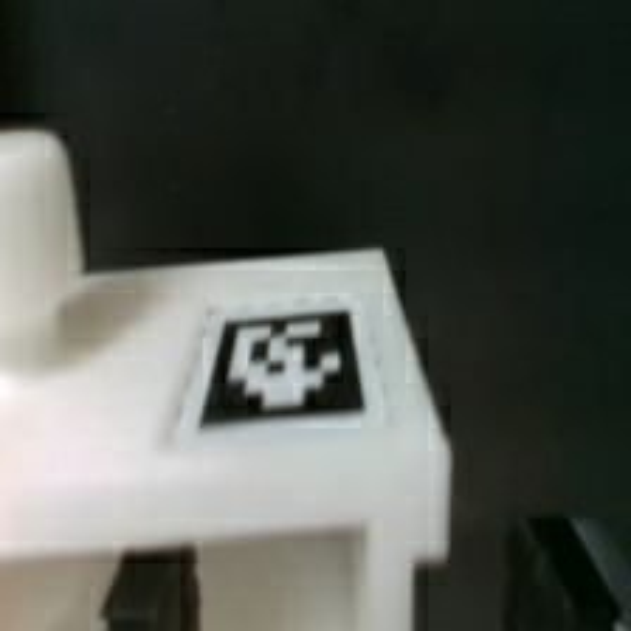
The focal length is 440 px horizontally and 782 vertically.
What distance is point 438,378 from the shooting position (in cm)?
14.6

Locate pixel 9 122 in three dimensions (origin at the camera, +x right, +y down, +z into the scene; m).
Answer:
(-0.088, -0.030, 0.126)

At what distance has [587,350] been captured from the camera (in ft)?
0.48

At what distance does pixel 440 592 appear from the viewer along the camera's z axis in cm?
16.4

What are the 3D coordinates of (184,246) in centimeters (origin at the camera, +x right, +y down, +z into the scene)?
(-4.1, -1.1, 13.5)

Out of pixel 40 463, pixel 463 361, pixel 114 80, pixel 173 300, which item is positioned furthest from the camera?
pixel 463 361

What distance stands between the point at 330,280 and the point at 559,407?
0.350ft

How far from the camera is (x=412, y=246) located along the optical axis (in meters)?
0.14

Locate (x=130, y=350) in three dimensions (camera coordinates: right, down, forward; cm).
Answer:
(-2.8, 0.3, 6.5)

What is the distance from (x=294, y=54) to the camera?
4.89 inches

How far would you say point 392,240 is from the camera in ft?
0.45

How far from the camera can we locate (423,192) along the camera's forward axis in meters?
0.13

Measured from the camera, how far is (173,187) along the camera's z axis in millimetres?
131

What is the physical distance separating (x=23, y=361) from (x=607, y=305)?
0.507 feet

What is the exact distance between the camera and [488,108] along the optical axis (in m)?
0.13

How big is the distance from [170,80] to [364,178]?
0.188ft

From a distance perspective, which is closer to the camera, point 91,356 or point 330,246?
point 91,356

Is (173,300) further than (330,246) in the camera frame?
No

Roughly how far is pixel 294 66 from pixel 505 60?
0.195ft

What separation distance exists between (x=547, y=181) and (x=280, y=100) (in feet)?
0.26

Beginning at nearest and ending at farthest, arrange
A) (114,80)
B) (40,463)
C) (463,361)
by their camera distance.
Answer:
(40,463), (114,80), (463,361)

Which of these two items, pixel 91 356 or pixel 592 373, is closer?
pixel 91 356

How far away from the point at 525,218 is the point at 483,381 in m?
0.03
